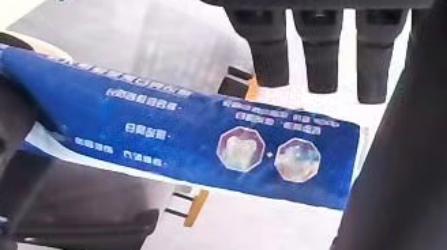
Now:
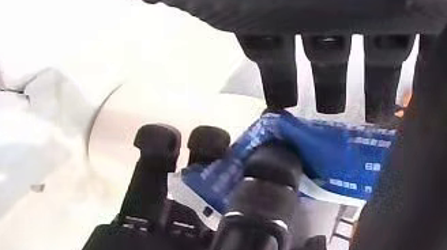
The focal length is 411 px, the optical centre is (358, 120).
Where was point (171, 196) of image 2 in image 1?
out of view
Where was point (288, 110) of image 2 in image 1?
moved
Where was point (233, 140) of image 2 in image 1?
moved
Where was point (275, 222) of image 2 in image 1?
moved
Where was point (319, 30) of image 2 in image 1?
on the gripper
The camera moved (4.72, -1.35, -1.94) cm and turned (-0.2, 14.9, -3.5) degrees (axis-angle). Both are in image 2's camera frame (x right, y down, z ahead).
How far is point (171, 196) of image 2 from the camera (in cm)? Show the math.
Same point in image 1: out of view, so can't triangulate
Depth ≈ 5.2 cm
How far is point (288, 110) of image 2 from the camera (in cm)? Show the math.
Same point in image 1: it moved, so can't triangulate
Depth ≈ 6.1 cm
